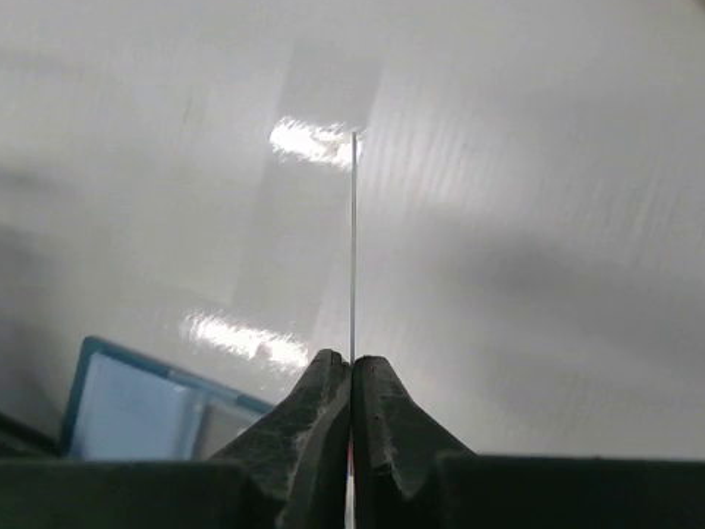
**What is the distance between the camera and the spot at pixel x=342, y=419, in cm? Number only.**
9.6

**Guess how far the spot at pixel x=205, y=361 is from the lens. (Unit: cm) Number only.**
31.3

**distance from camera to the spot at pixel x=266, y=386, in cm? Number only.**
30.6

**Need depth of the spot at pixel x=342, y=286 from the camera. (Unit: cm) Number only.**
29.4

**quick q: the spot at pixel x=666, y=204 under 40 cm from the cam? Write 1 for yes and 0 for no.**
1

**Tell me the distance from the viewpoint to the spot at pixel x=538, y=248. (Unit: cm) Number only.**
27.2

